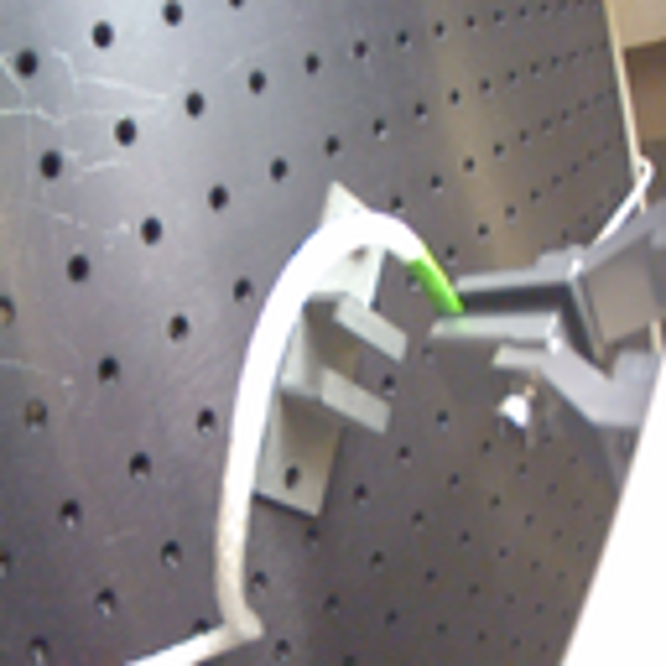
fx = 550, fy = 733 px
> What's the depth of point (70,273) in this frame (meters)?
0.164 m
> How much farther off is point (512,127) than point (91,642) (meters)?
0.117 m
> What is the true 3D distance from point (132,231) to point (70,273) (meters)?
0.026 m
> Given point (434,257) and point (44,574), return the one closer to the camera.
point (44,574)
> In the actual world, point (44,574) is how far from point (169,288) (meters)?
0.078 m
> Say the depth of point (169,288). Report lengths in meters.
0.166 m
